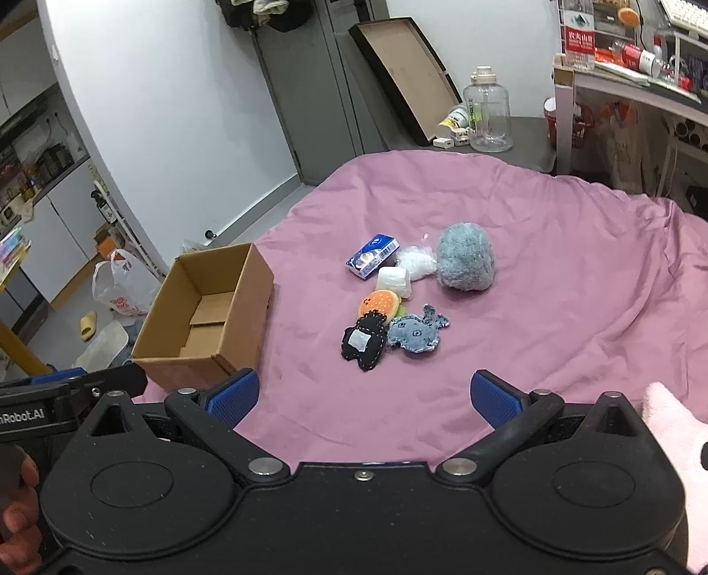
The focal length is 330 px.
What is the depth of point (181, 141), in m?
1.168
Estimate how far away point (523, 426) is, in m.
0.070
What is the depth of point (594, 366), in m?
0.269
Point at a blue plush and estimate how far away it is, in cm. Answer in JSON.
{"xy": [416, 334], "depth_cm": 35.7}
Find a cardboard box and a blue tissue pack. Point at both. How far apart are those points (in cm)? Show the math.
Cardboard box: pixel (202, 330), depth ≈ 47.7 cm
Blue tissue pack: pixel (365, 262), depth ≈ 45.9 cm
Gap in the image plane ≈ 27.6 cm
Depth gap = 47.7 − 45.9 = 1.8 cm
Total distance = √(gap in the image plane² + depth gap²) = √(27.6² + 1.8²) = 27.7 cm
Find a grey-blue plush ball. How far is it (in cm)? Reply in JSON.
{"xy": [465, 256], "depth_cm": 36.8}
